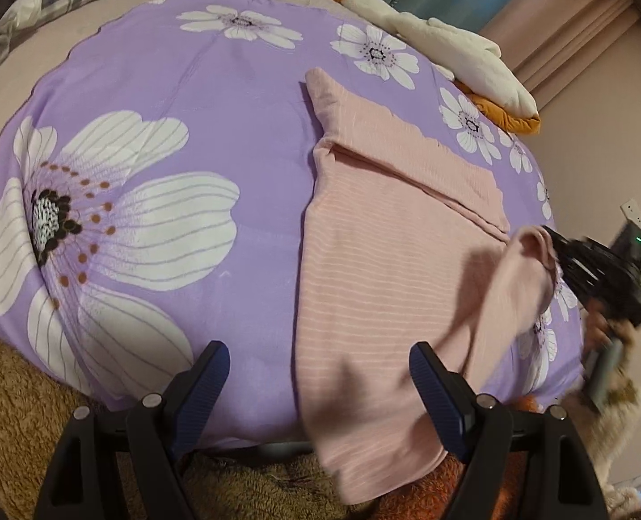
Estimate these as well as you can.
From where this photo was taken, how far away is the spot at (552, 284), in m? 0.244 meters
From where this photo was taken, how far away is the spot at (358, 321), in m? 0.166 meters
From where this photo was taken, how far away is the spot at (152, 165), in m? 0.149 meters
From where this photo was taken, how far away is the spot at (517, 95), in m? 0.585 meters
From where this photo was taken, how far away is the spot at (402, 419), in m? 0.150 meters
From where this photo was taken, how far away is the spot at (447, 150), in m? 0.415 meters
